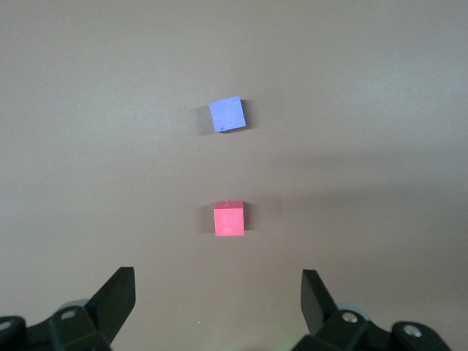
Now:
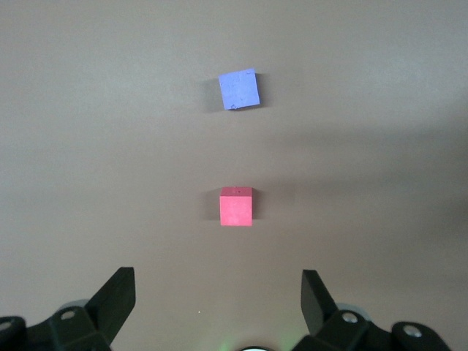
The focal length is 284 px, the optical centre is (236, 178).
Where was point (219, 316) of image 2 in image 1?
[217, 326]
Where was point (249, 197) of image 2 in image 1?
[241, 209]
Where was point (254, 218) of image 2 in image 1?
[246, 228]
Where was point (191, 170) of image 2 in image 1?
[188, 187]
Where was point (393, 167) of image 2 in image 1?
[369, 177]
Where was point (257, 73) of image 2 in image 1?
[242, 99]
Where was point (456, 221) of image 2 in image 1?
[431, 225]
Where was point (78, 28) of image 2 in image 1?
[86, 67]
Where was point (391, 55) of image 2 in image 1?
[358, 80]
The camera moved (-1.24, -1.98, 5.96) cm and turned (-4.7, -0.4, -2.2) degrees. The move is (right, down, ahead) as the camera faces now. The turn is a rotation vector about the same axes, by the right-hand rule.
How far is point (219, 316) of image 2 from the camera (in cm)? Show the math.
In image 1: (217, 326)
Lens distortion: small
With the camera's turn undone = (217, 326) rotated by (4.7, 0.4, 2.2) degrees = (215, 297)
Shift in y = 297 - 316 = -19 px
Pixels from centre = 297 - 178 = 119 px
Depth = (focal length * move down - pixels from centre * move ahead) / shift = (284 * (-1.98) - 119 * 5.96) / (-19) = (-562.32 - 709.24) / (-19) = -1271.56 / (-19) = 66.9 cm
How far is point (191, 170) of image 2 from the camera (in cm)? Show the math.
In image 1: (188, 187)
Lens distortion: small
With the camera's turn undone = (188, 187) rotated by (4.7, 0.4, 2.2) degrees = (190, 162)
Shift in y = 162 - 170 = -8 px, too small to triangulate
Estimated depth ~ 57.5 cm
